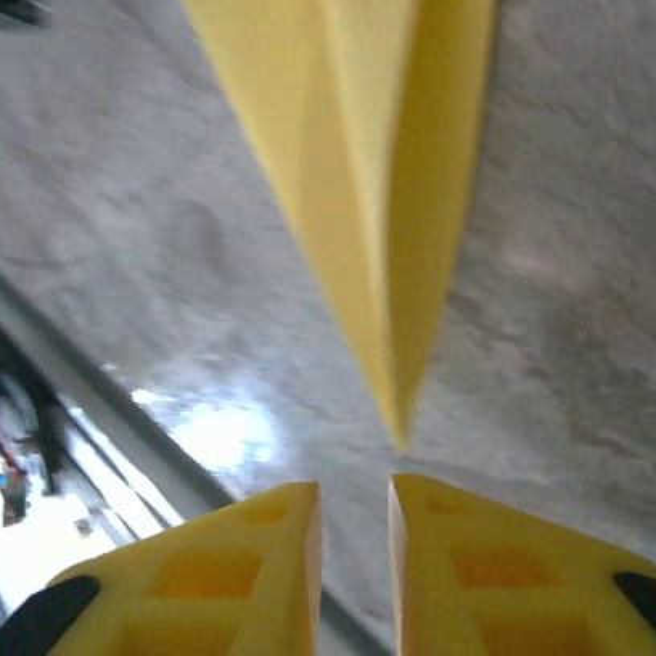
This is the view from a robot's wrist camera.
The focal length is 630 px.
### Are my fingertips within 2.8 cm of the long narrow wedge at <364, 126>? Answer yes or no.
no

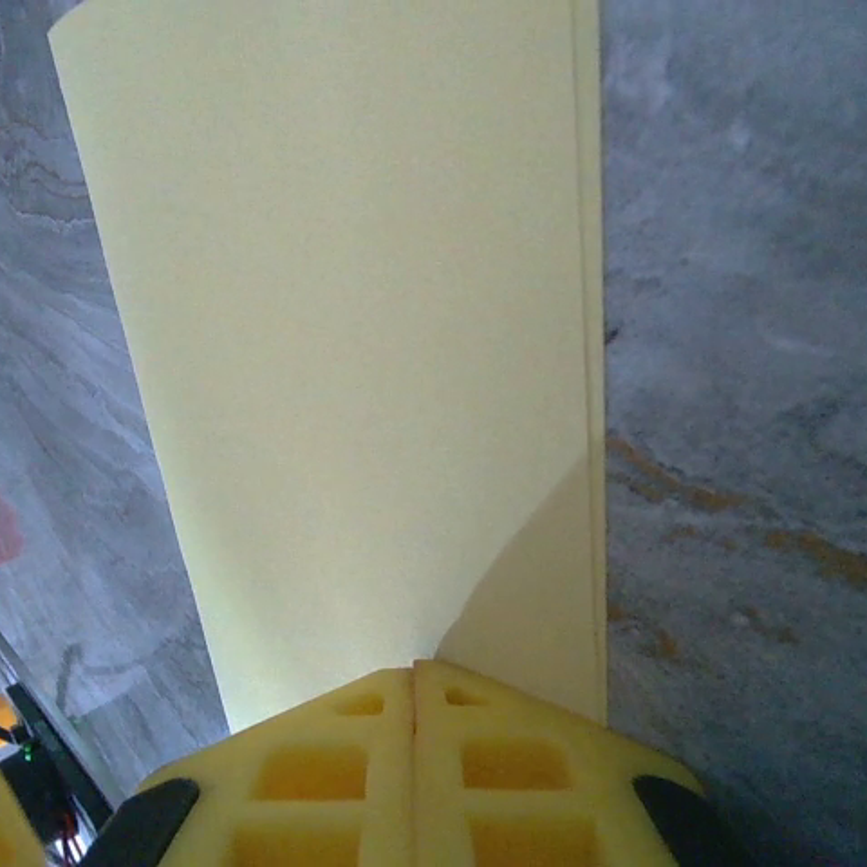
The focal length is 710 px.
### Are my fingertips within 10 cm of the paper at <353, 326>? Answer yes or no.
yes

